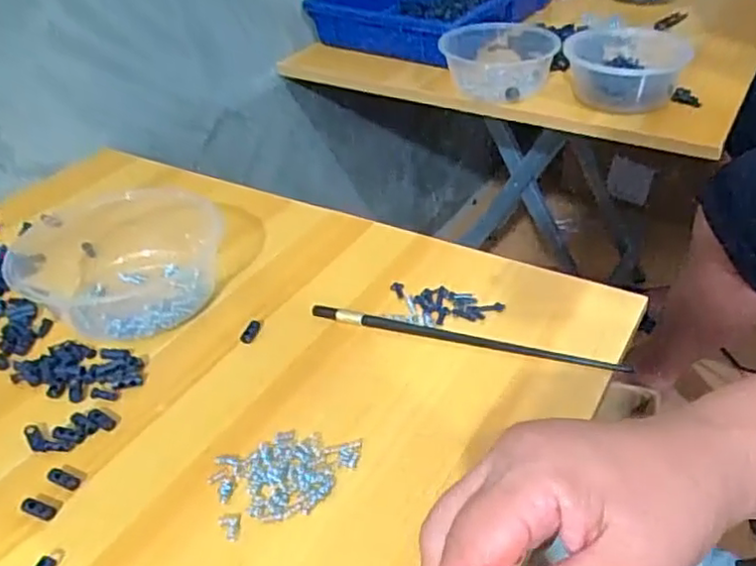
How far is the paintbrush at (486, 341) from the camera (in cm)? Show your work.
Edge pixels: (312, 309), (626, 368)
Real size across the line of sight ≈ 22.9 cm
Size in pixels = √((626 − 312)² + (368 − 309)²) = 319 px
Focal length ≈ 650 px
Distance = focal length × real size ÷ size in pixels = 650 × 22.9 ÷ 319 = 46.7 cm
